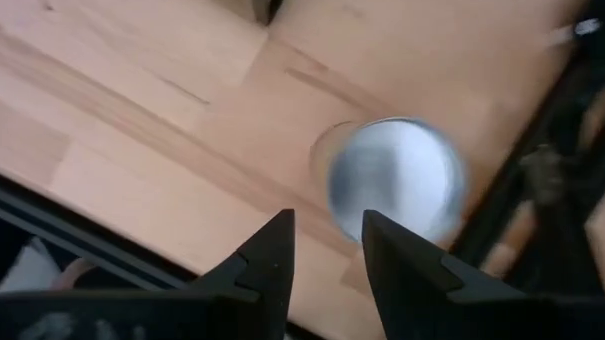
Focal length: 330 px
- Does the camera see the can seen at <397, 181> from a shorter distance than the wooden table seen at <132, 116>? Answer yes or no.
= Yes
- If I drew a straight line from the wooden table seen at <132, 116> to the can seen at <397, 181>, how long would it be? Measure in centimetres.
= 19.4
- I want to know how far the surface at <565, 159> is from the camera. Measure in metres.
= 0.216
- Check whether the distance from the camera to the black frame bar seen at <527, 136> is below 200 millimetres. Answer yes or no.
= No
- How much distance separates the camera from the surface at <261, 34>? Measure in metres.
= 0.229
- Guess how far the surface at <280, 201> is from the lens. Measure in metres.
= 0.248
